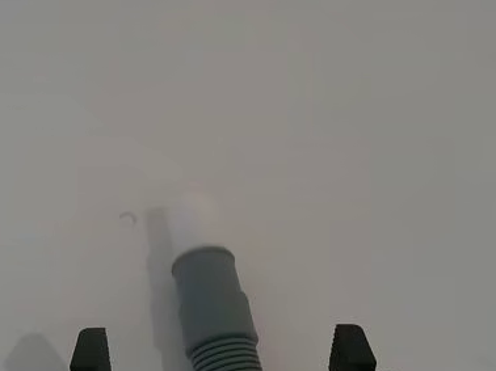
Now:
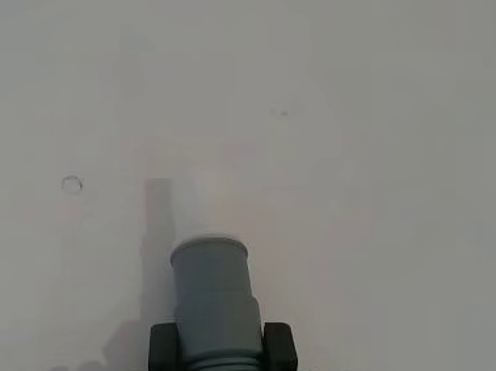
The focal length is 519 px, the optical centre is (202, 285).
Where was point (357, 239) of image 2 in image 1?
[368, 240]
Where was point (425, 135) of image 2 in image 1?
[416, 148]
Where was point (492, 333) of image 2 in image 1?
[495, 307]
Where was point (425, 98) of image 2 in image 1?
[412, 118]
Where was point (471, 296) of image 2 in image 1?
[473, 278]
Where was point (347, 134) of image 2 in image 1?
[348, 155]
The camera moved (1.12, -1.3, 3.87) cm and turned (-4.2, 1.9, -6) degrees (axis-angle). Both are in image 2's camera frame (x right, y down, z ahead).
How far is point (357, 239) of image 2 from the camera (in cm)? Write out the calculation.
In image 1: (368, 240)
Lens distortion: small
Without the rotation = (368, 240) rotated by (4.2, -1.9, 6) degrees = (356, 219)
Shift in y = 219 - 239 = -20 px
Pixels from centre = 219 - 285 = -66 px
Depth = (focal length * move down - pixels from centre * move ahead) / shift = (519 * (-1.3) - (-66) * 3.87) / (-20) = (-674.7 - (-255.42)) / (-20) = -419.28 / (-20) = 21.0 cm
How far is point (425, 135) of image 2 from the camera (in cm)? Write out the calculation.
In image 1: (416, 148)
Lens distortion: small
Without the rotation = (416, 148) rotated by (4.2, -1.9, 6) degrees = (415, 131)
Shift in x = 415 - 425 = -10 px
Pixels from centre = 415 - 202 = 213 px
Depth = (focal length * move right - pixels from centre * move ahead) / shift = (519 * 1.12 - 213 * 3.87) / (-10) = (581.28 - 824.31) / (-10) = -243.03 / (-10) = 24.3 cm
